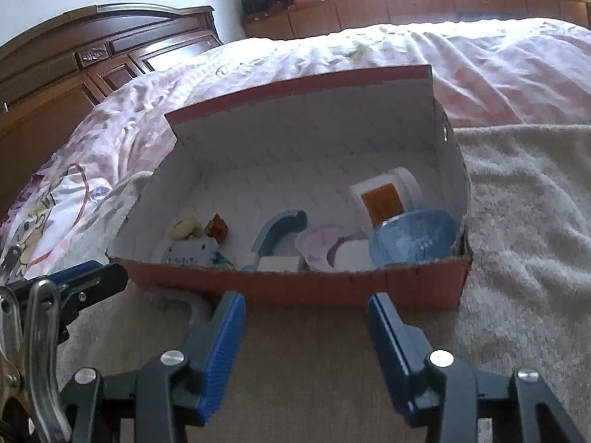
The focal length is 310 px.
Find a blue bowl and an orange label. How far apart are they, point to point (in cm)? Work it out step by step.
Blue bowl: pixel (417, 236), depth ≈ 17.1 cm
Orange label: pixel (381, 202), depth ≈ 19.0 cm
Difference across the image ≈ 2.7 cm
Depth difference = 19.0 − 17.1 = 1.9 cm
Straight-line distance = √(difference across the image² + depth difference²) = √(2.7² + 1.9²) = 3.3 cm
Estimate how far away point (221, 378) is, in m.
0.08
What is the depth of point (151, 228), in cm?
28.4
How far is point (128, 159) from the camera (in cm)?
57.6
